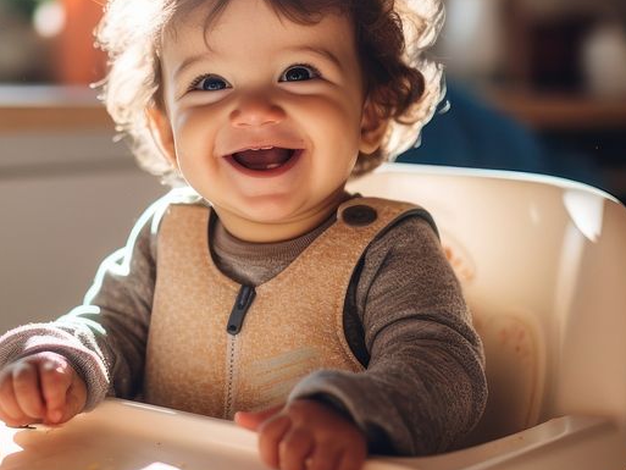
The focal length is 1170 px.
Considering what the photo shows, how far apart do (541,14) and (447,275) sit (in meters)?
2.35

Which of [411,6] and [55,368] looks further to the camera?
[411,6]

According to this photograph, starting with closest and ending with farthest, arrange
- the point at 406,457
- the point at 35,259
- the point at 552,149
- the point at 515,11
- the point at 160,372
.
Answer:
the point at 406,457, the point at 160,372, the point at 35,259, the point at 552,149, the point at 515,11

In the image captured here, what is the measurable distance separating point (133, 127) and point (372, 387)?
1.60 feet

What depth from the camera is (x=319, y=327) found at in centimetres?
92

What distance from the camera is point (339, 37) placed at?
37.5 inches

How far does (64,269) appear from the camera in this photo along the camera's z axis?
1.42 metres

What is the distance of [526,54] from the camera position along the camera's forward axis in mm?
2799

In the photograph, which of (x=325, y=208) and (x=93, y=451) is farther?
(x=325, y=208)

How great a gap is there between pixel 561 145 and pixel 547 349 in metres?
1.40

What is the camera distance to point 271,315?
93 centimetres

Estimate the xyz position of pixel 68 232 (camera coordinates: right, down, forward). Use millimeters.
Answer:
(-301, -3, 1437)

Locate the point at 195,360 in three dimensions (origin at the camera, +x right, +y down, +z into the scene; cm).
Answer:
(-9, 10, 95)

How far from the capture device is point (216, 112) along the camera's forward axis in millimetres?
908

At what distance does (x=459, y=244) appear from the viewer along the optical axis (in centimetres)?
101

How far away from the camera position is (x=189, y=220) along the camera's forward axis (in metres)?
1.01

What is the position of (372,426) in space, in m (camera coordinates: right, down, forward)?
(0.04, 0.12, 0.71)

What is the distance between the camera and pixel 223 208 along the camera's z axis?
0.97 meters

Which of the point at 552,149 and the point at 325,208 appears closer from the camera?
the point at 325,208

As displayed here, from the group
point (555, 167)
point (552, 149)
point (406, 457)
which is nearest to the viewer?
point (406, 457)

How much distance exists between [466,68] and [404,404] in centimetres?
202

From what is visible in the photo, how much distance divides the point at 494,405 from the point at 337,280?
0.16 meters

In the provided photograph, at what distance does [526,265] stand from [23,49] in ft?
3.96
